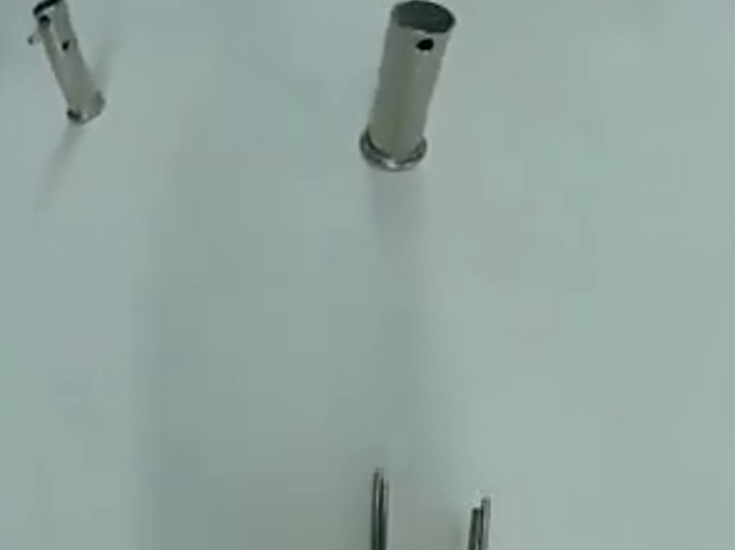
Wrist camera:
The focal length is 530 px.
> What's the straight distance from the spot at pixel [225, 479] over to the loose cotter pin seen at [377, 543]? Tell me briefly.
About 0.049 m apart.
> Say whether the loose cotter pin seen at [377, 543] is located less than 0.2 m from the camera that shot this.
Yes.
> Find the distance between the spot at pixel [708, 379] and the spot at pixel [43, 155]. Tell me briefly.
I get 0.291 m.
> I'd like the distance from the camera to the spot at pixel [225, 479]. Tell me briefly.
It's about 0.143 m away.
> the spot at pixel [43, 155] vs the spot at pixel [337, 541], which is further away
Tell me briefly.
The spot at pixel [43, 155], I'd say.
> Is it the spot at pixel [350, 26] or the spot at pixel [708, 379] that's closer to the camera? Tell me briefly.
Looks like the spot at pixel [708, 379].
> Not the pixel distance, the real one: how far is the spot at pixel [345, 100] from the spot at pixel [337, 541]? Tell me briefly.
0.170 m
